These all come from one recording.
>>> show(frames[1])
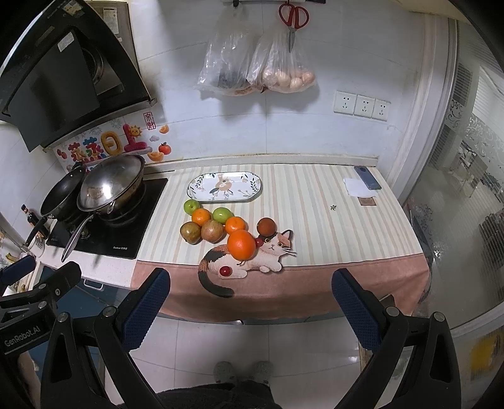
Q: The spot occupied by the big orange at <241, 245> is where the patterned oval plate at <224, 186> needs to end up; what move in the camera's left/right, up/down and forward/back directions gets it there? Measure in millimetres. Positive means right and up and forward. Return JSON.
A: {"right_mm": 75, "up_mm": -182, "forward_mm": -233}
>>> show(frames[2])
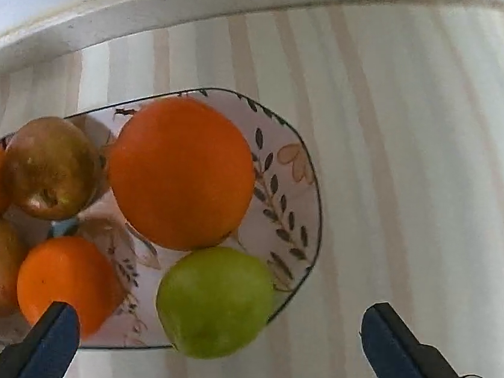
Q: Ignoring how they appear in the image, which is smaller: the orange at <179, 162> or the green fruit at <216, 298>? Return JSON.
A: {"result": "green fruit"}
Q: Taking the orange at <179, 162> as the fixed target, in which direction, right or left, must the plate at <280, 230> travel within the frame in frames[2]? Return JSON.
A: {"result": "left"}
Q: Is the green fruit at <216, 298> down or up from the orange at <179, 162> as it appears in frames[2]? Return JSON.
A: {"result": "down"}
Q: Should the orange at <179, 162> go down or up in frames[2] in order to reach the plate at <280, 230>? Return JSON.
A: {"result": "down"}
